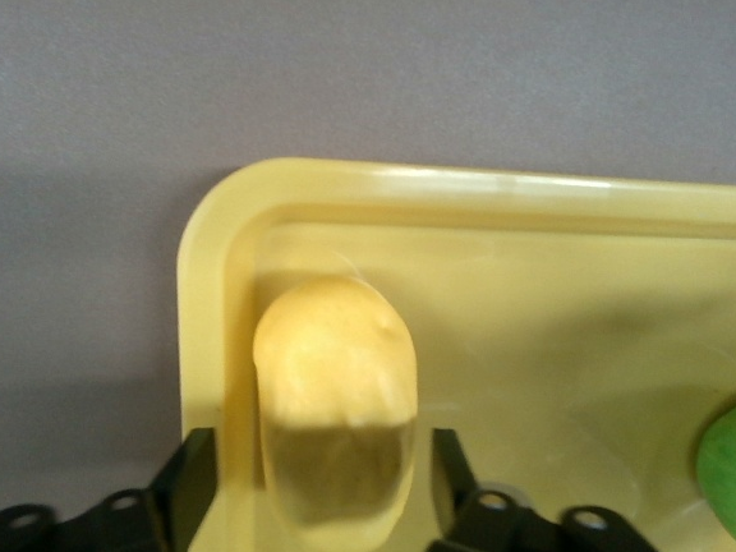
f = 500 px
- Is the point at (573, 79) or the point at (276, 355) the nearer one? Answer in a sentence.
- Of the point at (573, 79) and the point at (276, 355), the one in front from the camera's view is the point at (276, 355).
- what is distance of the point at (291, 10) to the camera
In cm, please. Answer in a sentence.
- Along the camera's viewing axis, the point at (291, 10) is 16.6 cm out.
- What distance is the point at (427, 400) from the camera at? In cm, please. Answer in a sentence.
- The distance from the camera to the point at (427, 400) is 20.2 cm.
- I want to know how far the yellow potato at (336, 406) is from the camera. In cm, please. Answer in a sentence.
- The range from the camera to the yellow potato at (336, 406) is 14.6 cm.
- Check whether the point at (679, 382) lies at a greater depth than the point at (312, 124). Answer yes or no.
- yes
